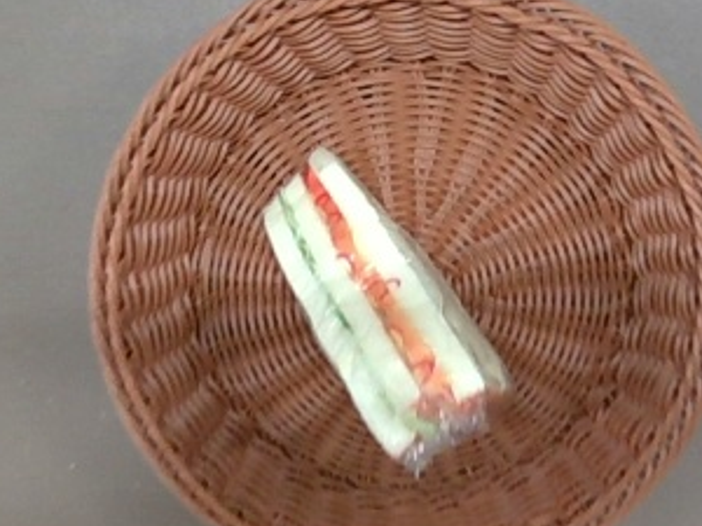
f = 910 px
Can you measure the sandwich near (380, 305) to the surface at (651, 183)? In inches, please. Close to 5.6 inches.
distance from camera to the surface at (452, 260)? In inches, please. I'd estimate 17.6 inches.
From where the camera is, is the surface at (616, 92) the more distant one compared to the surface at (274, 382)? no
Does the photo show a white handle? no
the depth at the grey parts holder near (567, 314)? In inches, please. I don't see a grey parts holder.
